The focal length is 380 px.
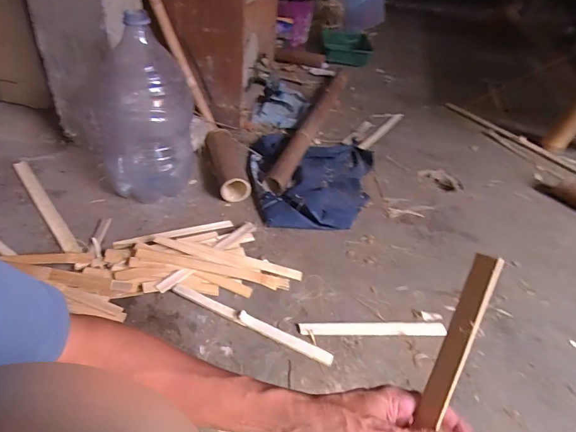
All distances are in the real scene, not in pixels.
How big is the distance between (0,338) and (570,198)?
4.685ft

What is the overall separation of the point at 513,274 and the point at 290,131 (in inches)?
31.31

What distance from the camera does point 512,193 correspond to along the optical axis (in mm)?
1252

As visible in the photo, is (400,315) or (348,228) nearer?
(400,315)

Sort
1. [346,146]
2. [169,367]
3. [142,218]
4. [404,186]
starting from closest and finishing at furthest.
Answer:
[169,367]
[142,218]
[404,186]
[346,146]

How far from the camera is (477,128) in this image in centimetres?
151.3

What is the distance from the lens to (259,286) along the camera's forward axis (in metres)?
0.853

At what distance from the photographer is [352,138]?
1.398 m

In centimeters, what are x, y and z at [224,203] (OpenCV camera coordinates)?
(-18.5, -3.6, 105.5)

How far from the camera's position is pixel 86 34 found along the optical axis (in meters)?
0.982

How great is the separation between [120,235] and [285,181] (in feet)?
1.575

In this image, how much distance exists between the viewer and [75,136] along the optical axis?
44.35 inches

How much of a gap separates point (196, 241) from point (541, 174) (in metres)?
1.124

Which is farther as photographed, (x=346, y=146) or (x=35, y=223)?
(x=346, y=146)

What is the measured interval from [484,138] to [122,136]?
1.237 m

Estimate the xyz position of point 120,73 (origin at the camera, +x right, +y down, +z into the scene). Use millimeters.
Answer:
(-435, -368, 910)

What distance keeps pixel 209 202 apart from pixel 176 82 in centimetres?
34.1

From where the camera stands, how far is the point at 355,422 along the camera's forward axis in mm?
335

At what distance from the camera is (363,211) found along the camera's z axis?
1105 mm

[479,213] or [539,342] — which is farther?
[479,213]

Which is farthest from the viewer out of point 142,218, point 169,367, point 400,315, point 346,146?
point 346,146

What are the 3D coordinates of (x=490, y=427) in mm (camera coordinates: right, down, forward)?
(341, 363, 711)

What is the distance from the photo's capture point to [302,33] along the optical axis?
2.015 meters
